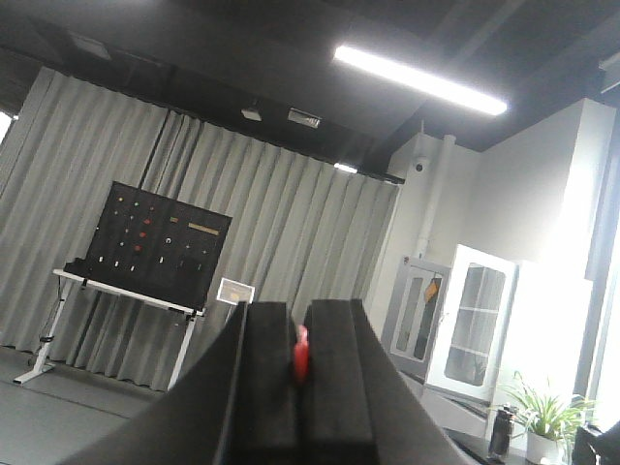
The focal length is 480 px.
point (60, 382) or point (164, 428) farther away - Point (60, 382).
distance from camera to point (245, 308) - 0.12 meters.
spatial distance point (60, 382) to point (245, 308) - 4.03 meters.
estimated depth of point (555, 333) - 2.55 meters.
